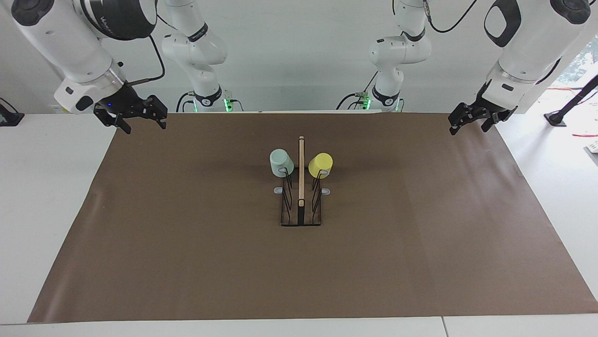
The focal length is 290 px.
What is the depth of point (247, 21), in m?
1.539
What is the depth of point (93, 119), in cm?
120.2
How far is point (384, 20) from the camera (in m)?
1.557
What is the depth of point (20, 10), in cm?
43.3
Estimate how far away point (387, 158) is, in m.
1.110
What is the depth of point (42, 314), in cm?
77.9
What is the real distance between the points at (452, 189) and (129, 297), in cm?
109.7
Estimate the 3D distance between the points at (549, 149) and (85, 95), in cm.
156.1
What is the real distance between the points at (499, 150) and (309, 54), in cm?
111.0
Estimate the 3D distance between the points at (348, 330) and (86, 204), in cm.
93.1
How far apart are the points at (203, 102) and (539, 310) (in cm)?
138.9
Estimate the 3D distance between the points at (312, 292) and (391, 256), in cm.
27.1
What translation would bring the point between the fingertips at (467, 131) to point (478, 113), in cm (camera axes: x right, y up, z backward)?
-2.3, 3.2, 8.2
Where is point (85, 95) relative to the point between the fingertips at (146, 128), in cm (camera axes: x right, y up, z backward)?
-1.0, 3.4, 20.1
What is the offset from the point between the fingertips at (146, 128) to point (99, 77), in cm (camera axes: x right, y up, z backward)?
2.1, 6.7, 20.6
